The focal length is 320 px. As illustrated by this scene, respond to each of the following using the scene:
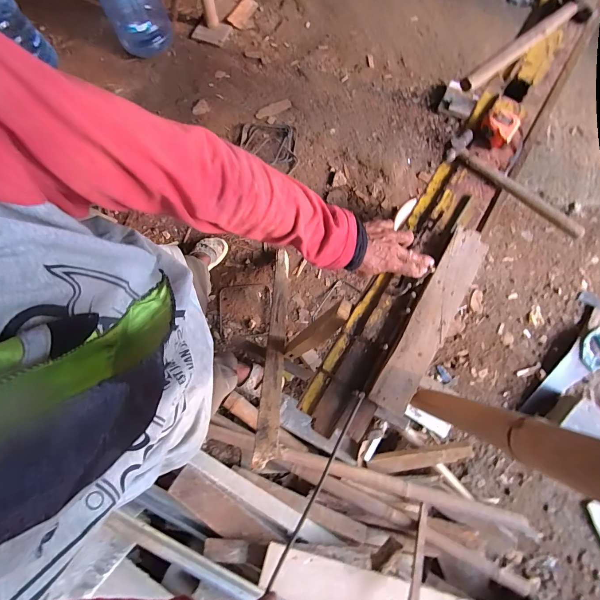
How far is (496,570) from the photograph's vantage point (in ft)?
3.774

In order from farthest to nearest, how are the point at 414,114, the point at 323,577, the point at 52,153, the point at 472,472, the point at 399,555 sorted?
1. the point at 414,114
2. the point at 472,472
3. the point at 399,555
4. the point at 323,577
5. the point at 52,153

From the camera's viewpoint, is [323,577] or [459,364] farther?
[459,364]

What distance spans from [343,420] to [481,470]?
111.7 centimetres

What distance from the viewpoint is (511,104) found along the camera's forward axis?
63.0 centimetres

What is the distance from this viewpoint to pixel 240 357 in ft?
4.498

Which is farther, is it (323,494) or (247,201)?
(323,494)

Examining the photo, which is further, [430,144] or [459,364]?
[430,144]

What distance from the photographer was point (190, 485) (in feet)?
3.656

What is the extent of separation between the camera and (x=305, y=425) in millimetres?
1249

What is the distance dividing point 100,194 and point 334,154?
1453mm

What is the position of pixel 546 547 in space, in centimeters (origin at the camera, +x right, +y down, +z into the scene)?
(94.8, 94.6, 127.0)

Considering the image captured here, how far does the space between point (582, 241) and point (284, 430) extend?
5.052ft

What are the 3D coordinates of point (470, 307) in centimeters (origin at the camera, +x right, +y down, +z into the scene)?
(74.7, 2.9, 141.8)

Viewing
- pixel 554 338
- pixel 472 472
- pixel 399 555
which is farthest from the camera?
pixel 554 338

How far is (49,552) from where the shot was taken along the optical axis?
0.741ft

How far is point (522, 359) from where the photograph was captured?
138.5cm

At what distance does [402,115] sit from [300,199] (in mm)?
1475

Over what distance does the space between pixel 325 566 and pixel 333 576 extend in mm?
32

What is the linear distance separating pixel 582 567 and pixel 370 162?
71.08 inches

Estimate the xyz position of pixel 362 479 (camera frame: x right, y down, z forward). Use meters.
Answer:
(0.224, 0.633, 1.169)

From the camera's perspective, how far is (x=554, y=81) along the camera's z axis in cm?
64.2

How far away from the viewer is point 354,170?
1.501 meters
